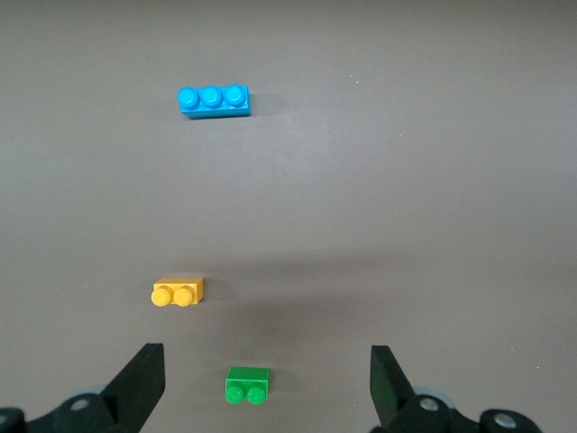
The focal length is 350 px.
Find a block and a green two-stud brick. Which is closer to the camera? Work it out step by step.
Block: at (211, 101), depth ≈ 46.6 cm
Green two-stud brick: at (247, 382), depth ≈ 51.5 cm
Comparison: 46.6 < 51.5
Closer: block
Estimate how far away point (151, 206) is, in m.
0.531
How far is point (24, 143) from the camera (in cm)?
52.1
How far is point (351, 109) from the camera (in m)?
0.521
